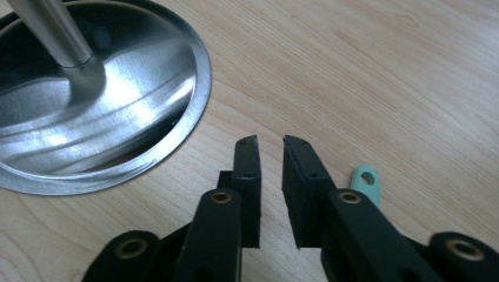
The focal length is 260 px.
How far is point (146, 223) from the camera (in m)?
0.127
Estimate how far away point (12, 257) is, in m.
0.116
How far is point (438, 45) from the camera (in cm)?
20.4
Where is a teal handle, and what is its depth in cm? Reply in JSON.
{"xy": [364, 179], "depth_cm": 14.9}
